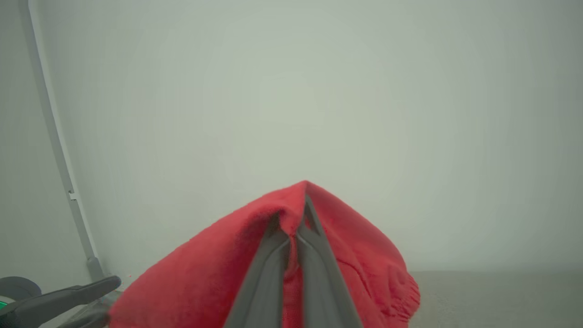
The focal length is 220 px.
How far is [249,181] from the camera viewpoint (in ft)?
2.192

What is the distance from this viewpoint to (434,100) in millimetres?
513

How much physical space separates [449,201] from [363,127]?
0.977 feet

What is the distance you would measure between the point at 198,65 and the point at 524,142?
83.2cm

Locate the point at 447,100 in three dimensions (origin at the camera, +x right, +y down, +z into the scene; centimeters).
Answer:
(36.6, -18.4, 50.7)

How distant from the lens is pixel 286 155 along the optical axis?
62.4 cm

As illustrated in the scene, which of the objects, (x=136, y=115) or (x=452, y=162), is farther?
(x=136, y=115)

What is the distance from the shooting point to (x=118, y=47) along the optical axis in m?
0.627

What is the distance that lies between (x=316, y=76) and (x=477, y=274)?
1.870 feet

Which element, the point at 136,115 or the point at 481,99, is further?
the point at 136,115

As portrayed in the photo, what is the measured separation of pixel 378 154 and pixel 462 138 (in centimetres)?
19.4

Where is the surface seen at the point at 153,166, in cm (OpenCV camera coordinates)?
(-43.7, -4.6, 71.9)

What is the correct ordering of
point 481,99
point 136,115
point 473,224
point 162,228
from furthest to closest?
point 162,228 > point 136,115 > point 473,224 > point 481,99

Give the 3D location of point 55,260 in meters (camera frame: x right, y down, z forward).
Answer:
(-0.789, 0.272, 0.721)

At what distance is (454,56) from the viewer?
0.478 m

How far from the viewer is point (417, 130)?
54.1 cm

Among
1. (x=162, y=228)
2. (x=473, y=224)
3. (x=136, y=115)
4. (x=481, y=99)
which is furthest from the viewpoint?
(x=162, y=228)

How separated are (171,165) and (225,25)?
430mm

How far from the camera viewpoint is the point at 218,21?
0.559m

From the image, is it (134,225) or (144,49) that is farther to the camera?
(134,225)

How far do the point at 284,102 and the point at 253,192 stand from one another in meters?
0.272

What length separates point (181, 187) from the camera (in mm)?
721

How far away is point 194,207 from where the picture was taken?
73.1 centimetres
